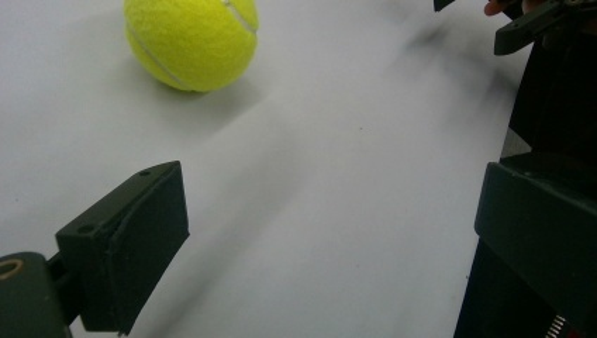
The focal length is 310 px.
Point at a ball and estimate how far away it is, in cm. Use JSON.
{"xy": [192, 42], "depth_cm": 13.6}
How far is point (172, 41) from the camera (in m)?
0.135
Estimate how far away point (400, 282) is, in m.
0.177
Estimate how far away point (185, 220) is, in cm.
9.6
